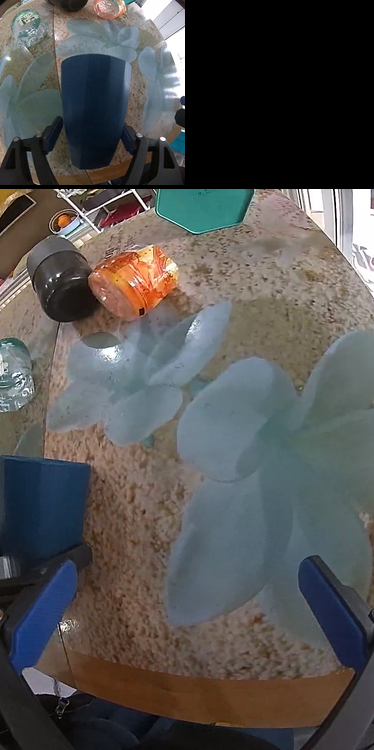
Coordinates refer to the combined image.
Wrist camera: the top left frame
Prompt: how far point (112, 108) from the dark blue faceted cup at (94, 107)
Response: Roughly 1.4cm in a straight line.

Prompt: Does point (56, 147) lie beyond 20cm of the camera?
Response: No.

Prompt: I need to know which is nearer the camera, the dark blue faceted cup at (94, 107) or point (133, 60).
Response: The dark blue faceted cup at (94, 107) is nearer.

